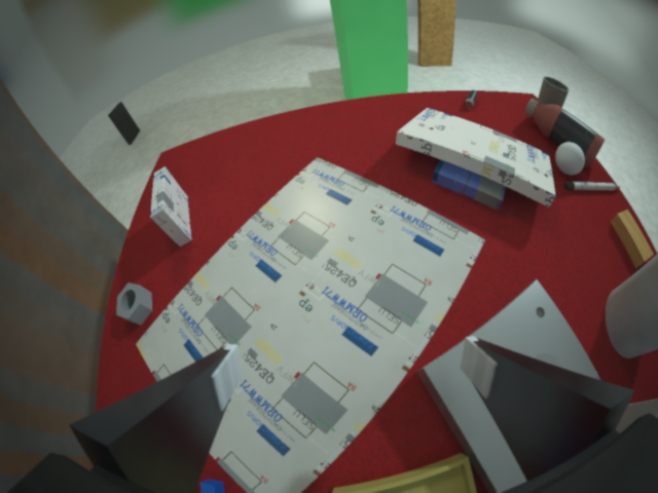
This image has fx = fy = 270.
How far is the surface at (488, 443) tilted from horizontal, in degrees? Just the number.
0
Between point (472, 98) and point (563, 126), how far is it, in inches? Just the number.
6
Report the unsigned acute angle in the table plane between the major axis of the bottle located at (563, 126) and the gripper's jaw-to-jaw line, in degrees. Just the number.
57
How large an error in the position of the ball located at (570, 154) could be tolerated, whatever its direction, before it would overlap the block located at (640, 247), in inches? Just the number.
3
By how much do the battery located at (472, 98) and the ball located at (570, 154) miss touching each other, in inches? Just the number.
6
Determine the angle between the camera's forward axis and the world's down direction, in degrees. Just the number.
33
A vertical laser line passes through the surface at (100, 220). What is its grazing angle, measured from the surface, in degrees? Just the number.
0
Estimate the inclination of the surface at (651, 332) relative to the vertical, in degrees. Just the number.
2
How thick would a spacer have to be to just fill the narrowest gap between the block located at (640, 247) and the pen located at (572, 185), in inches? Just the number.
2
